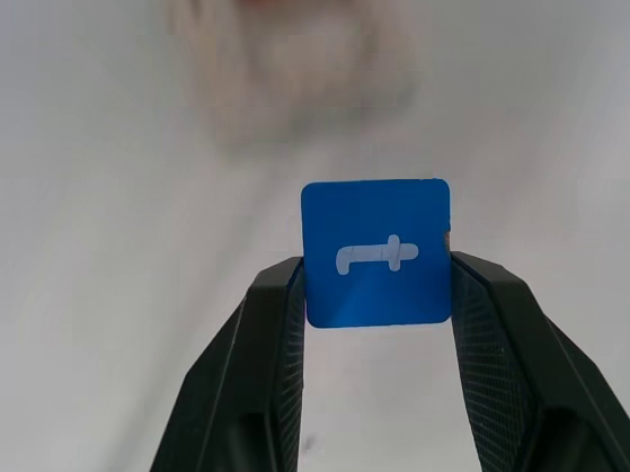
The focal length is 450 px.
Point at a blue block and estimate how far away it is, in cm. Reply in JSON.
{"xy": [376, 258], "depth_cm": 9.7}
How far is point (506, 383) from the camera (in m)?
0.066
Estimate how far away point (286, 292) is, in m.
0.077
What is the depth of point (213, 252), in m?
0.141
